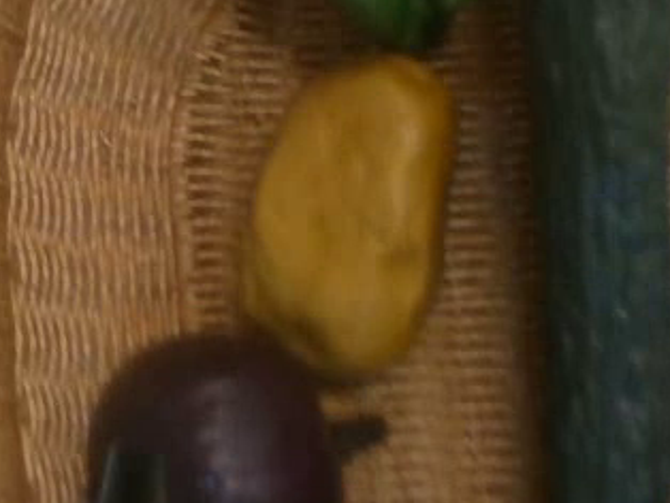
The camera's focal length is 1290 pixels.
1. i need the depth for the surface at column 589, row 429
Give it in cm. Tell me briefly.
It's roughly 33.3 centimetres from the lens.
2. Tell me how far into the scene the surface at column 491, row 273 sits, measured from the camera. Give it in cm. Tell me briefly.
Roughly 38.6 centimetres.
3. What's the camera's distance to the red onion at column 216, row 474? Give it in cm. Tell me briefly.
Roughly 32.4 centimetres from the viewpoint.
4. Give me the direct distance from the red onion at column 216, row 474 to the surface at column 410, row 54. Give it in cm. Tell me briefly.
About 13.8 centimetres apart.
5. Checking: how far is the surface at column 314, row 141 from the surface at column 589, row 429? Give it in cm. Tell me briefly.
10.5 centimetres or so.
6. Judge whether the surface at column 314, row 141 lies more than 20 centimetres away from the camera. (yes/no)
yes
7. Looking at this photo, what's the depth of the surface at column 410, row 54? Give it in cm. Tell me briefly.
I'd say 38.1 centimetres.
